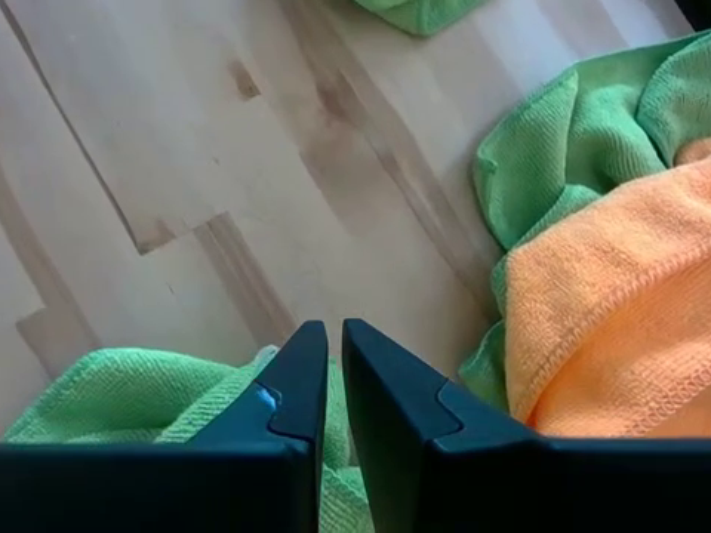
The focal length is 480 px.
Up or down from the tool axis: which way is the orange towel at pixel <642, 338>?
Shift down.
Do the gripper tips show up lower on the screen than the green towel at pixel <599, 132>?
Yes.
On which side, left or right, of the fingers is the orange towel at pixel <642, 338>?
Right!
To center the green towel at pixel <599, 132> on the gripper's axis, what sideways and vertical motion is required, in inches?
It's 5.7 inches to the right and 1.3 inches up.
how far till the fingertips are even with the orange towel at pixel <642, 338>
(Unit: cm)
About 6.5 centimetres.
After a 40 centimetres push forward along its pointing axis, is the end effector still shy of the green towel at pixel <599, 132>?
No
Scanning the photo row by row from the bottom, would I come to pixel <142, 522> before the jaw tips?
Yes.
